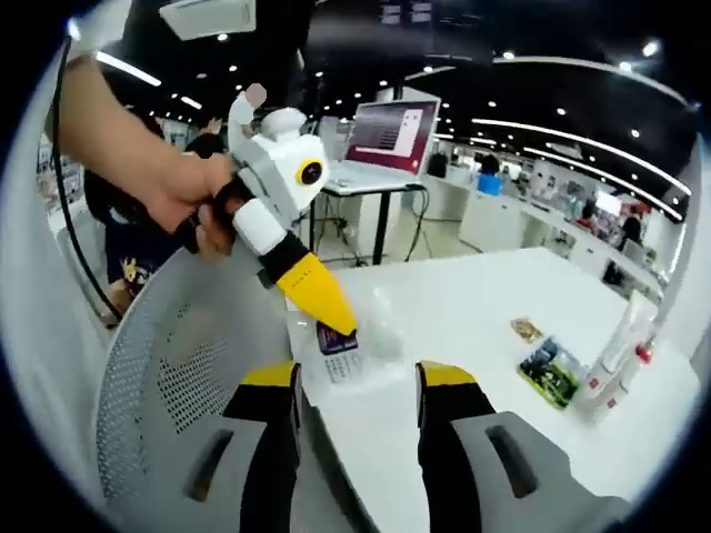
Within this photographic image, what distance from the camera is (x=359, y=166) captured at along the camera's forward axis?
70.0 cm

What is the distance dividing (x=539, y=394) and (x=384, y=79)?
5.142 m

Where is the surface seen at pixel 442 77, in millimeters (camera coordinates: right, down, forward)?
(1532, -3348, 3055)

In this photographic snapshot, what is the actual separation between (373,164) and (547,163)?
5.731 metres

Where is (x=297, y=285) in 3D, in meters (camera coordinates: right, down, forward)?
(-0.033, 0.013, 0.124)

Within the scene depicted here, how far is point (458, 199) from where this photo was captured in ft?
11.625

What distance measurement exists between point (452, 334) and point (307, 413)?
25.5 centimetres

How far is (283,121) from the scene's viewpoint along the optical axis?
0.162 meters

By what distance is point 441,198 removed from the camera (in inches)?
138.55

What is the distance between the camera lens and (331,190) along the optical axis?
0.457 metres

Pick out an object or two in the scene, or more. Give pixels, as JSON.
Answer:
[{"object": "sachet", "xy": [353, 347]}]

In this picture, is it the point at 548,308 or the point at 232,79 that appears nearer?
the point at 548,308

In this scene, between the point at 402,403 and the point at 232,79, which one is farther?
the point at 232,79

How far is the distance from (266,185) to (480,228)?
303.9 centimetres

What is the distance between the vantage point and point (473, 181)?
2916 millimetres

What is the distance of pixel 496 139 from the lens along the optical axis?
483.2 centimetres

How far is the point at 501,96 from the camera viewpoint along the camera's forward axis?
2.935 metres
